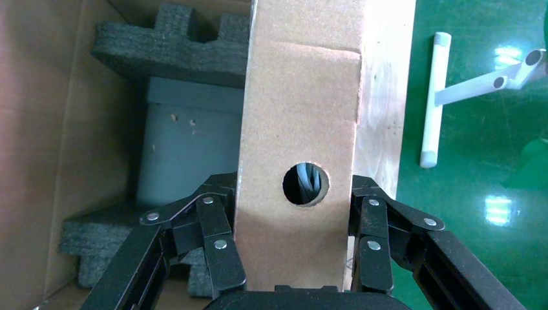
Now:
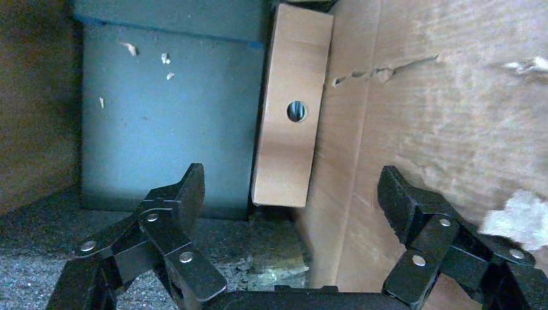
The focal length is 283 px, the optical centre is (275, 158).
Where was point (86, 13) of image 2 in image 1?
[152, 99]
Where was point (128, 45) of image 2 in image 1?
[172, 115]
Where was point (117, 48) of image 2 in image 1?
[165, 116]
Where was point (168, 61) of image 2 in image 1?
[194, 124]
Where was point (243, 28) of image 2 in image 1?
[238, 106]
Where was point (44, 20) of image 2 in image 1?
[126, 101]
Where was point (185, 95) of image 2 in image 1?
[203, 144]
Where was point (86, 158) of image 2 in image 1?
[141, 181]
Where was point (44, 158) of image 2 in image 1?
[116, 181]
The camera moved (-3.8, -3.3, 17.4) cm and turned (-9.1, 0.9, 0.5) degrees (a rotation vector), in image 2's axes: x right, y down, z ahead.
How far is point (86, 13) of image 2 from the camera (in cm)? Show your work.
Same point in image 1: (152, 99)
Lens distortion: small
Corrected for the turn = (152, 99) rotated by (9.1, -0.9, -0.5) degrees = (140, 51)
Parallax in x = 140 - 86 = 54 px
Pixels from centre = 140 - 275 = -135 px
Depth = (focal length * move right - pixels from centre * move ahead) / parallax = (283 * (-3.8) - (-135) * 17.4) / 54 = (-1075.4 - (-2349)) / 54 = 1273.6 / 54 = 23.6 cm
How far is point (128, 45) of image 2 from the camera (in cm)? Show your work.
Same point in image 1: (172, 115)
Lens distortion: small
Corrected for the turn = (172, 115) rotated by (9.1, -0.9, -0.5) degrees = (162, 68)
Parallax in x = 162 - 128 = 34 px
Pixels from centre = 162 - 275 = -113 px
Depth = (focal length * move right - pixels from centre * move ahead) / parallax = (283 * (-3.8) - (-113) * 17.4) / 34 = (-1075.4 - (-1966.2)) / 34 = 890.8 / 34 = 26.2 cm
